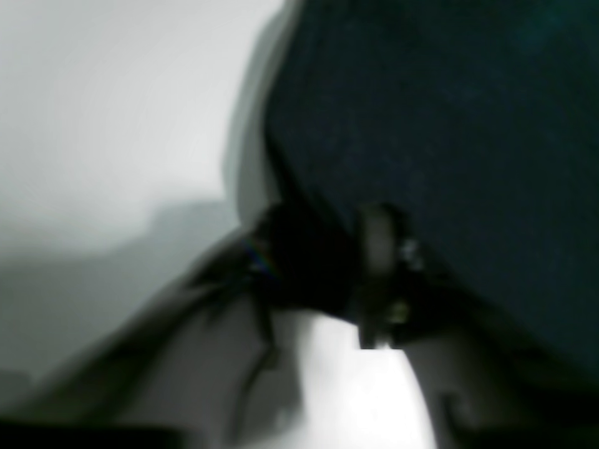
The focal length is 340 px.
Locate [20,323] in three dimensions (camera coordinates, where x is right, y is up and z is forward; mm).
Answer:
(-75, -27, 97)

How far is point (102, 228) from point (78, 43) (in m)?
0.063

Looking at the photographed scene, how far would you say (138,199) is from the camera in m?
0.109

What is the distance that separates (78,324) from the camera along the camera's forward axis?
100 millimetres

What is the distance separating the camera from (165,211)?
0.110 meters

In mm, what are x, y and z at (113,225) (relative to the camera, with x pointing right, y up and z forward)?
(-55, 0, 106)

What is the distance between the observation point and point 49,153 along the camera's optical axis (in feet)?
0.352

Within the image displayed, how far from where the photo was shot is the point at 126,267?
10.5cm

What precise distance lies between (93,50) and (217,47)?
0.040 m

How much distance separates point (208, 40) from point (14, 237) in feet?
0.291

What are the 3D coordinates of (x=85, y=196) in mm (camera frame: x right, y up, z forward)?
(-63, 8, 107)

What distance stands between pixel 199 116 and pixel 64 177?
0.146ft

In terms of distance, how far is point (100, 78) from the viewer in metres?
0.115

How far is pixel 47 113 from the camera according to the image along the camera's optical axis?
0.109 m

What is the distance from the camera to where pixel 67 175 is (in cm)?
10.7

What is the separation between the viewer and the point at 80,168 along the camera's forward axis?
0.355 ft

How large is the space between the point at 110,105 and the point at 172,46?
0.031 metres

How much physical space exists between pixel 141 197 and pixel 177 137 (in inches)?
0.92
